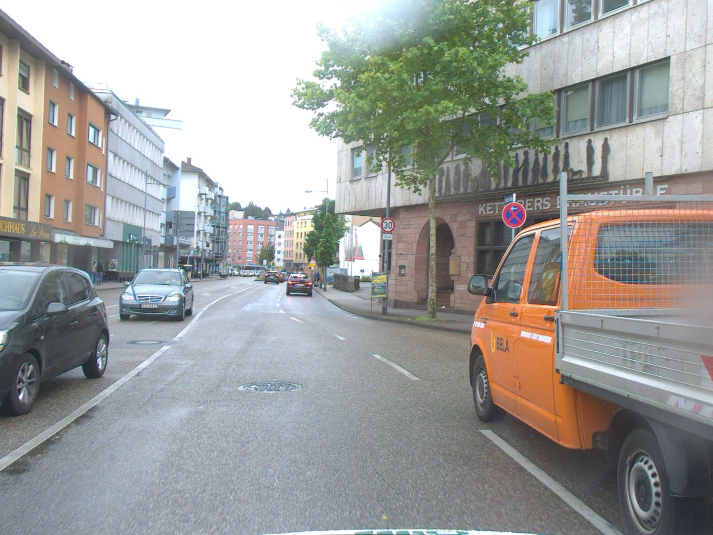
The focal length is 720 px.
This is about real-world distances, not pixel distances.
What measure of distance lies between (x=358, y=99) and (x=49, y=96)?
3066cm

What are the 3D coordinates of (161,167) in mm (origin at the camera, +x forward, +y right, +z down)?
(80450, -21570, -10568)

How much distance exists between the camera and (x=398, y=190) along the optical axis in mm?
32963

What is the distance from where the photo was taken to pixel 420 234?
31.9 metres

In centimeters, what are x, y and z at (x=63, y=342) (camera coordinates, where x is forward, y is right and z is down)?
(828, -333, 81)

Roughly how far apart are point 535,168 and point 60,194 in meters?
33.5

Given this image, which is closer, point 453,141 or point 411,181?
point 453,141

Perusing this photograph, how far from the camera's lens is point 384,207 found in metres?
34.5

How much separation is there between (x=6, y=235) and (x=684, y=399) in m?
39.5

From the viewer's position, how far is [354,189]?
3717 centimetres

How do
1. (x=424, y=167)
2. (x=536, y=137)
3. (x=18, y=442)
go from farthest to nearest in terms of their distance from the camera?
(x=424, y=167) > (x=536, y=137) > (x=18, y=442)

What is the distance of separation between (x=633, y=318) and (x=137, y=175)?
69.0 m

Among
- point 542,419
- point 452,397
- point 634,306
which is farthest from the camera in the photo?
point 452,397

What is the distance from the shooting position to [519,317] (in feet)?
20.5

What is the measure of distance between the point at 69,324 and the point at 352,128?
14.5 metres

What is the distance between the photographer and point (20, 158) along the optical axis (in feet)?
138

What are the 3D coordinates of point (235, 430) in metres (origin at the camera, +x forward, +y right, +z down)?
(6.88, -1.14, 1.48)

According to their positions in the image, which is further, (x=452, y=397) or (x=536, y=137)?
(x=536, y=137)

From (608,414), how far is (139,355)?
9.39 meters

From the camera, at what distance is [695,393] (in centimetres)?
328

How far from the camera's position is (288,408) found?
308 inches

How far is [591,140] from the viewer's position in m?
22.3
